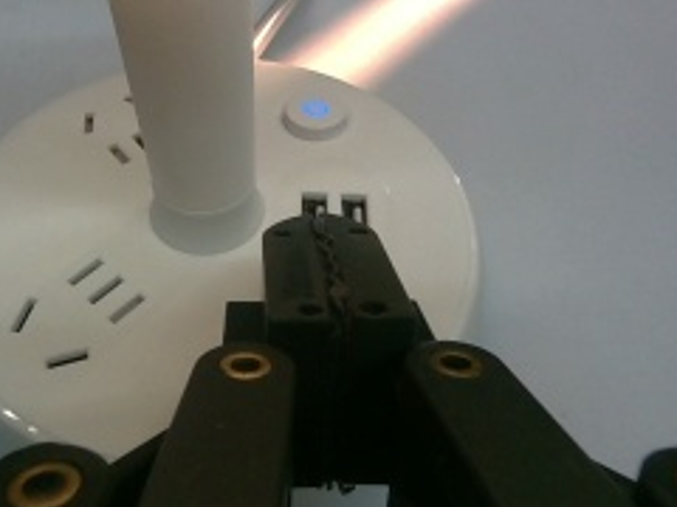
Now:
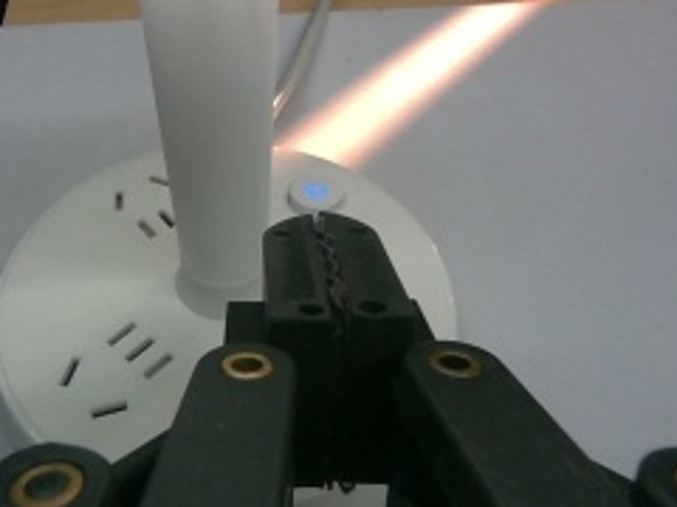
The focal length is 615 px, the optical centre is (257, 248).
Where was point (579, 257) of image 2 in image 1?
[620, 189]
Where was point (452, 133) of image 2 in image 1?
[475, 54]
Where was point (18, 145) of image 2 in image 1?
out of view
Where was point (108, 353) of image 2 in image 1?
[69, 294]
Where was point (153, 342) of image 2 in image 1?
[122, 281]
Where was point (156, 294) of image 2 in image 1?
[127, 227]
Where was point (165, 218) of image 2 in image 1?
[139, 142]
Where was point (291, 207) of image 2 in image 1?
[286, 127]
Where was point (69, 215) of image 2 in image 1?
[31, 140]
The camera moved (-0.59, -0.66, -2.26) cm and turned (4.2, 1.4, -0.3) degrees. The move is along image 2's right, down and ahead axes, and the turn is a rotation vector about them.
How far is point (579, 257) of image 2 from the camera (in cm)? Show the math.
In image 1: (620, 189)
Lens distortion: small
Corrected for the turn = (620, 189) rotated by (-4.2, -1.4, 0.3) degrees = (599, 237)
Shift in x = 599 - 579 = 20 px
Pixels from centre = 599 - 257 = 342 px
Depth = (focal length * move right - pixels from centre * move ahead) / shift = (615 * (-0.59) - 342 * (-2.26)) / 20 = (-362.85 - (-772.92)) / 20 = 410.07 / 20 = 20.5 cm
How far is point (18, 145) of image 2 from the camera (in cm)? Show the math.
In image 1: out of view, so can't triangulate
Depth by eye ≈ 24.2 cm
